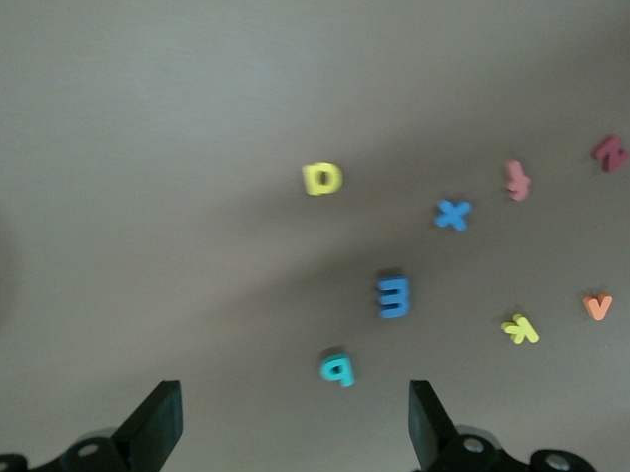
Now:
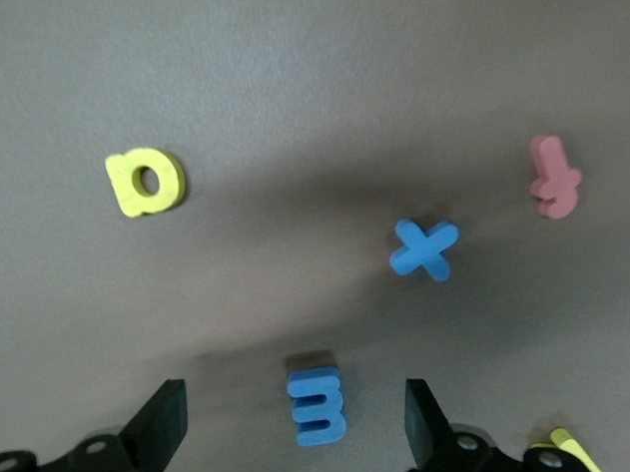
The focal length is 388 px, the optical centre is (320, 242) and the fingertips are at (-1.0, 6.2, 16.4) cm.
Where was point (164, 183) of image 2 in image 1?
[331, 179]
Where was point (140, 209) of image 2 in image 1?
[316, 191]
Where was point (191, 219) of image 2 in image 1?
[343, 195]
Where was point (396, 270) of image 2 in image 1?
[439, 224]
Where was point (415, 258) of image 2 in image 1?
[448, 219]
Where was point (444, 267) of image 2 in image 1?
[463, 224]
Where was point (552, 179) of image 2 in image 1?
[516, 181]
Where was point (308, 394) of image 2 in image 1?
[389, 289]
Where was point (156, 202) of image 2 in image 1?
[328, 188]
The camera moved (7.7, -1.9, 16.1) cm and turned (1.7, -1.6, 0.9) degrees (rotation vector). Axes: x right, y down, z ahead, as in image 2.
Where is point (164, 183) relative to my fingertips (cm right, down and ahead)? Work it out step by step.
Match in image 1: (331, 179)
Lens distortion: small
Without the rotation = (331, 179) rotated by (-1.7, 1.6, -0.9) degrees = (341, 190)
Disparity in x = 341 - 164 = 177 px
Pixels from centre = 341 - 320 = 21 px
Depth = (focal length · move right - pixels from centre · move ahead) / disparity = (388 · 7.7 - 21 · 16.1) / 177 = (2987.6 - 338.1) / 177 = 2649.5 / 177 = 15.0 cm
Right of the camera = (x - centre x) · depth / focal length = (164 - 320) · 15.0 / 388 = -6.0 cm
Down from the camera = (y - centre y) · depth / focal length = (183 - 242) · 15.0 / 388 = -2.3 cm
Offset = (right, down, depth) - fingertips = (-6.0, -2.3, 15.0) - (-1.0, 6.2, 16.4) = (-5.0, -8.5, -1.4) cm
Between the fingers? no
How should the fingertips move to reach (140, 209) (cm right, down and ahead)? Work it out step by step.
Match in image 1: (316, 191)
Lens distortion: small
Without the rotation = (316, 191) rotated by (-1.7, 1.6, -0.9) degrees = (326, 203)
Disparity in x = 326 - 140 = 186 px
Pixels from centre = 326 - 320 = 6 px
Depth = (focal length · move right - pixels from centre · move ahead) / disparity = (388 · 7.7 - 6 · 16.1) / 186 = (2987.6 - 96.6) / 186 = 2891 / 186 = 15.5 cm
Right of the camera = (x - centre x) · depth / focal length = (140 - 320) · 15.5 / 388 = -7.2 cm
Down from the camera = (y - centre y) · depth / focal length = (209 - 242) · 15.5 / 388 = -1.3 cm
Offset = (right, down, depth) - fingertips = (-7.2, -1.3, 15.5) - (-1.0, 6.2, 16.4) = (-6.2, -7.5, -0.9) cm
Between the fingers? no
